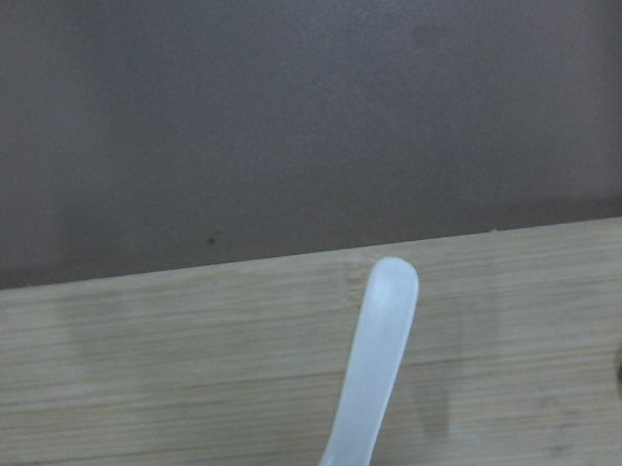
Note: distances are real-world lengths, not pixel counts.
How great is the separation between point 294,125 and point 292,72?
2.0 cm

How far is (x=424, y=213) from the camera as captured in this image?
18.6 cm

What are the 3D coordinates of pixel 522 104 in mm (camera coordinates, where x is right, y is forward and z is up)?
(78, 183, 48)

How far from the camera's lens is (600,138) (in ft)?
0.600

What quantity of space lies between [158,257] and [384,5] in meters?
0.128

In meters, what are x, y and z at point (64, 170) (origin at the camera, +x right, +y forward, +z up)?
(-0.096, 0.190, 0.024)

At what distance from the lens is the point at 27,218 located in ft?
0.626

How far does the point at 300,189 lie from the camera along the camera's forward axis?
18.7 cm

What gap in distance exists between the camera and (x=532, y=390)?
172mm

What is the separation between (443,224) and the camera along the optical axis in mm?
186

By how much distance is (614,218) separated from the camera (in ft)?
0.564

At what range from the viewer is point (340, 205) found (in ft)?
0.612

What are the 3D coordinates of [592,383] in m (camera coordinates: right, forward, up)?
(0.098, 0.171, -0.052)

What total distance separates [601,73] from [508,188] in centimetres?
5.3

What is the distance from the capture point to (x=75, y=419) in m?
0.177

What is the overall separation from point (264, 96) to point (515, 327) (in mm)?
123

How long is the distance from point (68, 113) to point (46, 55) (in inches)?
0.93

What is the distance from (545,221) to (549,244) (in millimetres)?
18
